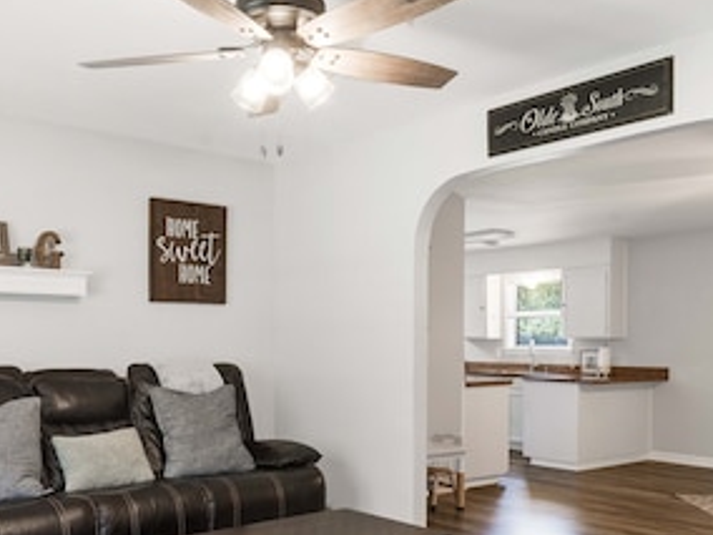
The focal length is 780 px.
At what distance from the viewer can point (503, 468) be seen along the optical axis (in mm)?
6682

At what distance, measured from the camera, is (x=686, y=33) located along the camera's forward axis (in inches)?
129

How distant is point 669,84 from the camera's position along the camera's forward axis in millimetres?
3289

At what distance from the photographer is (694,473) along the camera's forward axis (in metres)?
7.16

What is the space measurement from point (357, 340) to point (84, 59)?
211 cm

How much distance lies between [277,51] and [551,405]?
5793mm

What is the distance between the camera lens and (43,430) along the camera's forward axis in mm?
3619

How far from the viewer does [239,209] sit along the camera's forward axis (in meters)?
5.16

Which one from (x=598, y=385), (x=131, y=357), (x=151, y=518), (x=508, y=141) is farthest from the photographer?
(x=598, y=385)

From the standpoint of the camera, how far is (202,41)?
10.4 ft

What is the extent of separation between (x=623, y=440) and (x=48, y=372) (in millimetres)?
5777

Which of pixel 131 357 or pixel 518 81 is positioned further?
pixel 131 357

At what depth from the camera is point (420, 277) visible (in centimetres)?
425

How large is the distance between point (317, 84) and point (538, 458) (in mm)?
5810

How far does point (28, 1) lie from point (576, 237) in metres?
6.47

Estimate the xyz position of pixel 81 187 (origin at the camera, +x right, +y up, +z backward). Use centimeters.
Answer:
(-158, 45, -444)

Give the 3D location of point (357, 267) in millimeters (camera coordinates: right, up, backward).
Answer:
(-5, -16, -4598)

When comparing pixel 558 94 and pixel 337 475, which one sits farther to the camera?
pixel 337 475

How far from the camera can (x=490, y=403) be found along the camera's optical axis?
21.7 feet

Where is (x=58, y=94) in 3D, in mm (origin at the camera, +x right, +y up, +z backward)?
(-1466, 836, -3852)

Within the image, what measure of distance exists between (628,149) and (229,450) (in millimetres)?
2884

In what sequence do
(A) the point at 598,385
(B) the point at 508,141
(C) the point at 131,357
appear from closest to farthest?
(B) the point at 508,141 → (C) the point at 131,357 → (A) the point at 598,385

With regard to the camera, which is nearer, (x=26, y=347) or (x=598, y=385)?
(x=26, y=347)
